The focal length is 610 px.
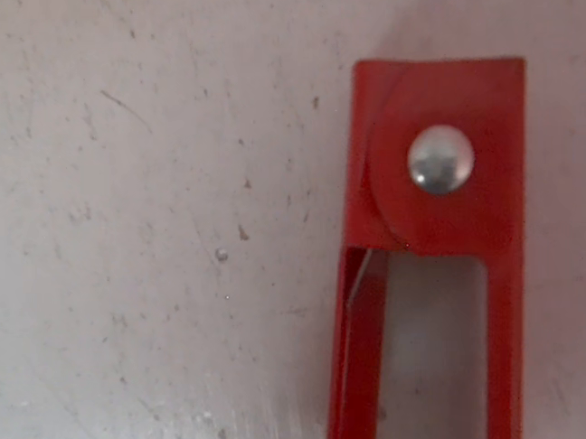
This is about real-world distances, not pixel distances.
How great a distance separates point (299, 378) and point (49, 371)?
2.25 inches

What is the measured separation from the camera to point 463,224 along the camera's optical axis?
3.74 inches

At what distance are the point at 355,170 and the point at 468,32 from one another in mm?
42

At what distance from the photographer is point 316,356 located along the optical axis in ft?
0.425

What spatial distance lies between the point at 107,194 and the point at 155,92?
2.3cm

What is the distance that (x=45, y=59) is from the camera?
0.434ft

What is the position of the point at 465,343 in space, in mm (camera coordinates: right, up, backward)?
(35, -24, -123)

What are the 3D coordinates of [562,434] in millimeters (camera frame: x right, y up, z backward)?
(56, -42, -124)

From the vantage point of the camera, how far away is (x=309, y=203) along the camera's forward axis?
12.8cm

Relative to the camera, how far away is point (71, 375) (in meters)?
0.136

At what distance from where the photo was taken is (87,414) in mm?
137

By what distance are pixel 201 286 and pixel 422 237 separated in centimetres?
5.5

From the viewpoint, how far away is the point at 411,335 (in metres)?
0.124

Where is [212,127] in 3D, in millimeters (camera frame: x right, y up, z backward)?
(-17, 18, -129)

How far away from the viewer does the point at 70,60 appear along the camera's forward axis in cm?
13.2

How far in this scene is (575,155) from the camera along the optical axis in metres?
0.120

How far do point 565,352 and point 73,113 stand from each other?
0.113m

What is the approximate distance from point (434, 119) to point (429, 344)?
4.8 cm
